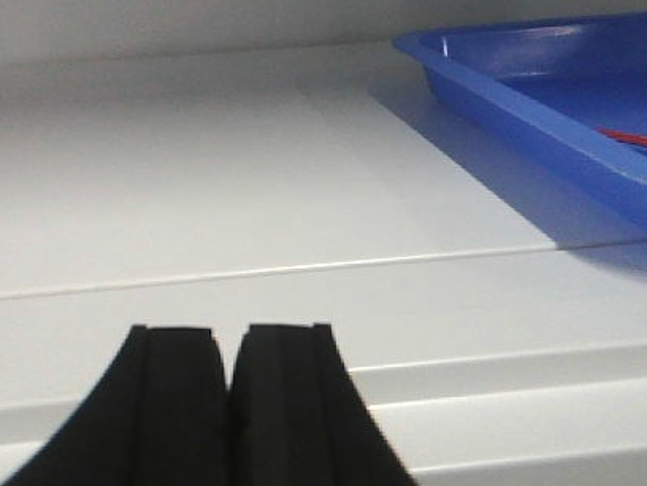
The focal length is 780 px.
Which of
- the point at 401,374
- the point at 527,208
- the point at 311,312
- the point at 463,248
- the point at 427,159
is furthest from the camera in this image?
the point at 427,159

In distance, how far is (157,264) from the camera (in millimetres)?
243

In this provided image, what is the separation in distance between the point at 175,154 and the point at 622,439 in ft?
0.722

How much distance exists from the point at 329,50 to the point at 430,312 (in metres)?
0.348

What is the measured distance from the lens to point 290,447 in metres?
0.087

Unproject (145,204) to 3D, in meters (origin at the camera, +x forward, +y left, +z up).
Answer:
(0.289, 0.067, 0.014)

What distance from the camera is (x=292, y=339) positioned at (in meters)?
0.110

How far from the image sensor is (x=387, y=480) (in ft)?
0.276

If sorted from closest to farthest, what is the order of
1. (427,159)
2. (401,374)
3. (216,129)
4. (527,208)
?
(401,374), (527,208), (427,159), (216,129)

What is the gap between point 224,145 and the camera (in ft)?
1.150

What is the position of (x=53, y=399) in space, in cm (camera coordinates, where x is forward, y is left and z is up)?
(18.1, 6.3, -3.7)

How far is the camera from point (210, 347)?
0.361ft

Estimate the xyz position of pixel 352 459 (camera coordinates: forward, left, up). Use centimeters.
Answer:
(8.7, -0.3, -2.3)

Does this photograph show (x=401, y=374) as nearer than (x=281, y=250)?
Yes

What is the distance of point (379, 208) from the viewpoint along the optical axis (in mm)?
280

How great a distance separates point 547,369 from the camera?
0.197m

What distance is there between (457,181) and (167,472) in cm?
23.4

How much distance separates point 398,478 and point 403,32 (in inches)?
21.18

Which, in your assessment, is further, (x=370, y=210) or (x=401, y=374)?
(x=370, y=210)

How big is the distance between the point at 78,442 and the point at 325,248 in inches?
6.78

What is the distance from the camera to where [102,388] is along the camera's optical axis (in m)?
0.096
